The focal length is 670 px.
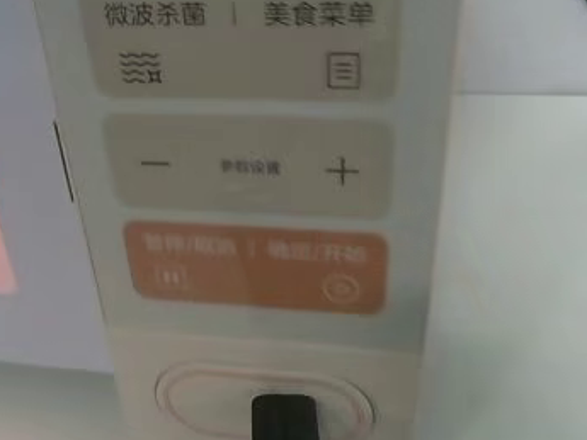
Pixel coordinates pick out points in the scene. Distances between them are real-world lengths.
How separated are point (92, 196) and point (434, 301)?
169 mm

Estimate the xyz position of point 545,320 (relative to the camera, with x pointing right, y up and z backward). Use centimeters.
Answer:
(9.7, -3.8, -26.5)

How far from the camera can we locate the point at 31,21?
0.409 ft

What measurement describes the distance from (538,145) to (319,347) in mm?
265

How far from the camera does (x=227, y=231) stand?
5.79 inches

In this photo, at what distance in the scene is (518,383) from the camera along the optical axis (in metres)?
0.239

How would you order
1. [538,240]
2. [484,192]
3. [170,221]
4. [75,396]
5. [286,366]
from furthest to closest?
1. [484,192]
2. [538,240]
3. [75,396]
4. [286,366]
5. [170,221]

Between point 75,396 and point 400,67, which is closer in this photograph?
point 400,67

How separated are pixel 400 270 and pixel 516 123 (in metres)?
0.289

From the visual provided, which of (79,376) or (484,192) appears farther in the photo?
(484,192)

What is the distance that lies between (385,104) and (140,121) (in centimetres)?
4.9

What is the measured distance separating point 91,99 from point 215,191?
32mm

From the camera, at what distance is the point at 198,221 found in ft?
0.481

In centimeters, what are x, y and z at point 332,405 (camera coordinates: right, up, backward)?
(1.0, -4.7, -17.4)

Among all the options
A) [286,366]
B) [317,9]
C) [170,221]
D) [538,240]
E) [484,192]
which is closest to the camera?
[317,9]

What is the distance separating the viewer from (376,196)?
138mm

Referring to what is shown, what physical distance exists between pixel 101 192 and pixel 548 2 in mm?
346

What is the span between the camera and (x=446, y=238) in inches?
12.21

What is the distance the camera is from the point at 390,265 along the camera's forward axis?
0.147 m

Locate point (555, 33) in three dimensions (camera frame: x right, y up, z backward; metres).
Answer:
(0.160, 0.115, -0.413)

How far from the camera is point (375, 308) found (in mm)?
155

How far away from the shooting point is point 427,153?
131 mm
